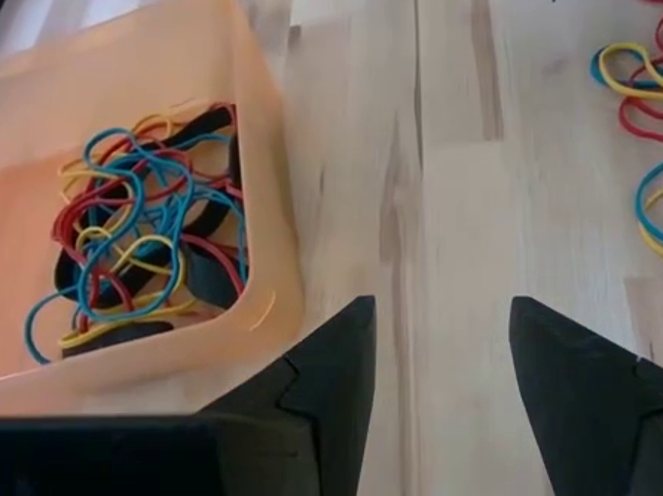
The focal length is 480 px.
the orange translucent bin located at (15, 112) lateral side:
left
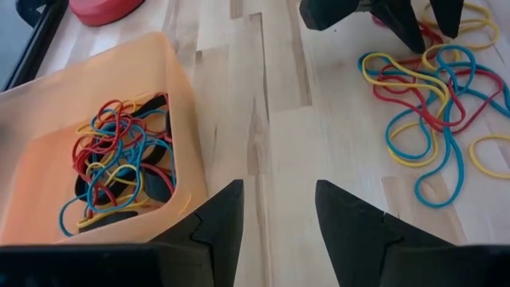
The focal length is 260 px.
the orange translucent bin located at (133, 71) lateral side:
left
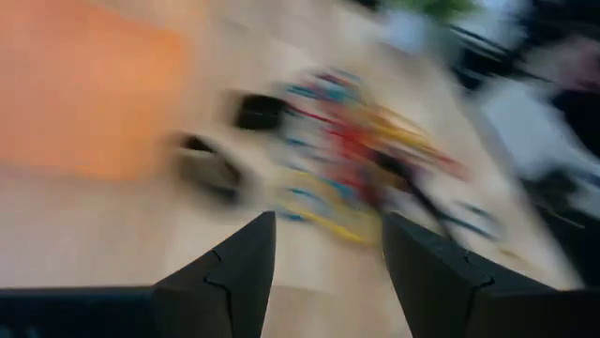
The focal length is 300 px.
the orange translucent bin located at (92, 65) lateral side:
left
